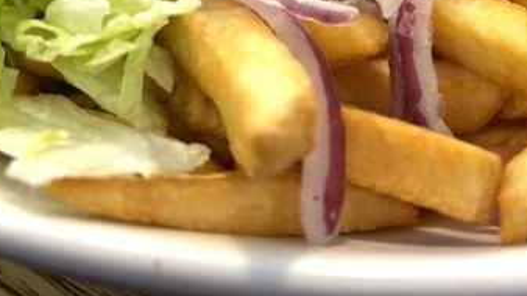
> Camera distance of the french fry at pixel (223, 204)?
335 mm.
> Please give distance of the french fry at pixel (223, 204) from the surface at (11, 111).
66 mm.
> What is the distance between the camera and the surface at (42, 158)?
340 mm.
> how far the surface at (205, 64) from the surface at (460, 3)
69 mm.
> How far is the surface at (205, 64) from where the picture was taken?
343 mm.
